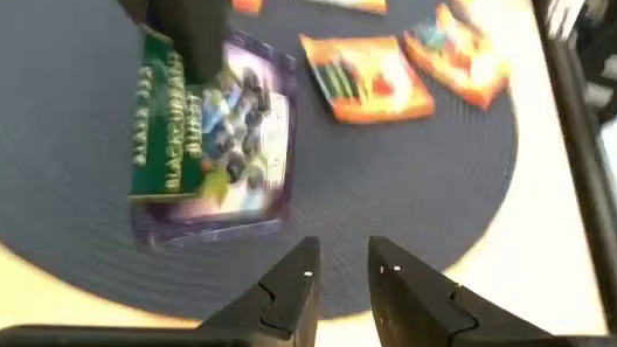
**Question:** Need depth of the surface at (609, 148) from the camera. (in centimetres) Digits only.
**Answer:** 28.7

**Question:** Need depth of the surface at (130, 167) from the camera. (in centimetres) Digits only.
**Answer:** 18.9

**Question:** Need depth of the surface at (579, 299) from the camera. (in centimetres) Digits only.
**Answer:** 21.3

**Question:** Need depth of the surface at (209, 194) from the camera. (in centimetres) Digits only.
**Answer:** 12.2

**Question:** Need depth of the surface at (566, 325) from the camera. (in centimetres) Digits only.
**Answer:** 20.2

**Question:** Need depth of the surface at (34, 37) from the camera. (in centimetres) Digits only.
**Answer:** 21.9

